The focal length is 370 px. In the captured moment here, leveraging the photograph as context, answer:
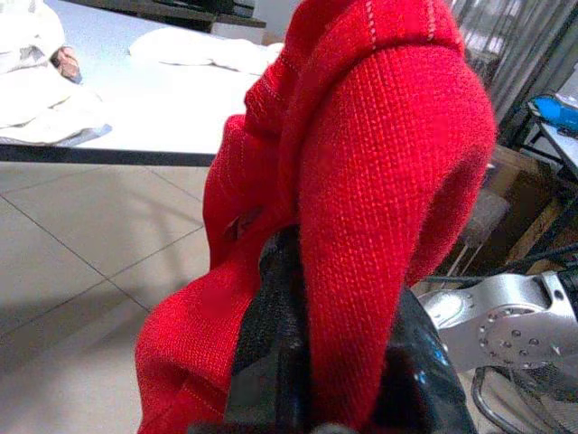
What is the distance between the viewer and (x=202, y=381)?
0.098m

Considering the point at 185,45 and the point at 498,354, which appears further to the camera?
the point at 185,45

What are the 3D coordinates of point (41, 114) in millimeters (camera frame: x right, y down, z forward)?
(-237, -99, 341)

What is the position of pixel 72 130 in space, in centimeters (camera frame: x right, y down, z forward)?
(-21.4, -8.6, 35.2)

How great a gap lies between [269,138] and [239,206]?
0.035 metres

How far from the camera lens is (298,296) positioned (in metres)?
0.064

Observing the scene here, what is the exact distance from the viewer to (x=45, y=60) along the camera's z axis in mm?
423

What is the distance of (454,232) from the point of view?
0.077 meters

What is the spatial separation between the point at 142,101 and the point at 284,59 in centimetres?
45.9

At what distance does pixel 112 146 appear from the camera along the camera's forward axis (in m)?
0.369

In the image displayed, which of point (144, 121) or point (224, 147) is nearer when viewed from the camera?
point (224, 147)

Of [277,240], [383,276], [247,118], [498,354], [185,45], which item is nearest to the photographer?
[383,276]

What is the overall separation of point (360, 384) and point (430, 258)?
0.115ft

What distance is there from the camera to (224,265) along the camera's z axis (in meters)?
0.120

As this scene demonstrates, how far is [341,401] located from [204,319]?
5.7cm

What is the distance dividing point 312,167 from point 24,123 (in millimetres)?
370

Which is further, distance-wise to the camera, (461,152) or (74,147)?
(74,147)

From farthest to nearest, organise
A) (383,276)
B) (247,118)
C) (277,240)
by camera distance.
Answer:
1. (247,118)
2. (277,240)
3. (383,276)

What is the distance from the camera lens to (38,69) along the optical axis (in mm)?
406

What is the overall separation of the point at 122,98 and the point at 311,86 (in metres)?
0.494

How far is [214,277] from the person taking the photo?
4.58 inches

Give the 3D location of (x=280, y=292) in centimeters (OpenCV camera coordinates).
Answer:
(-0.2, 1.3, 6.5)

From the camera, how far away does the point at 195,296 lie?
11.4 centimetres
